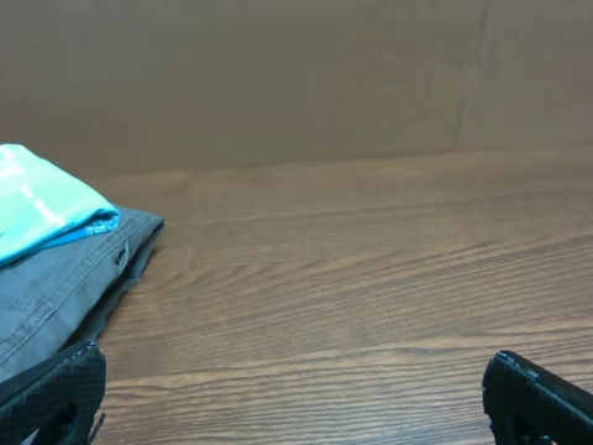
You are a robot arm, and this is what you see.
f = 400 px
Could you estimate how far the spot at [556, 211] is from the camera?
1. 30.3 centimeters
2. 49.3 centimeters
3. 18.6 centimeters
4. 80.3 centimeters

2.

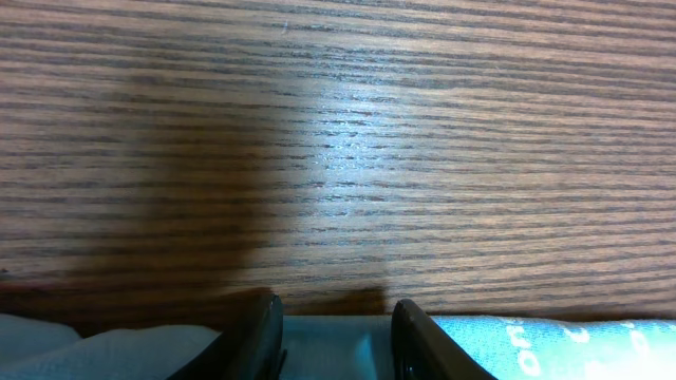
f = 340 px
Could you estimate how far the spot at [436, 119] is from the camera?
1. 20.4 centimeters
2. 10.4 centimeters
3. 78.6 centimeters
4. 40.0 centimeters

2.

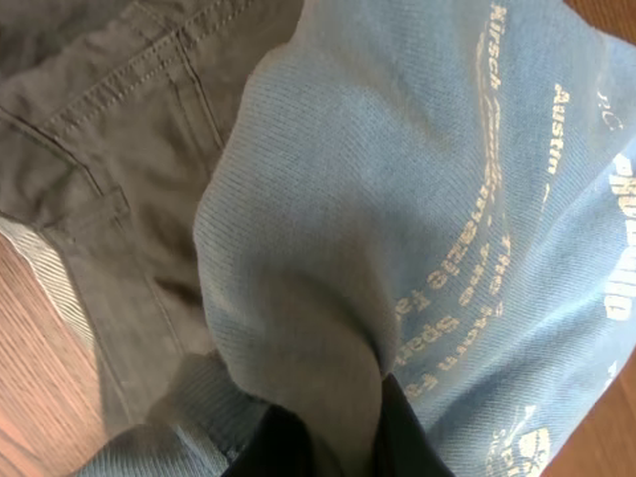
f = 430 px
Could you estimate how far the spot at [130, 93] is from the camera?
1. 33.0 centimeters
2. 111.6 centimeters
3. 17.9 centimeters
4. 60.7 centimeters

3.

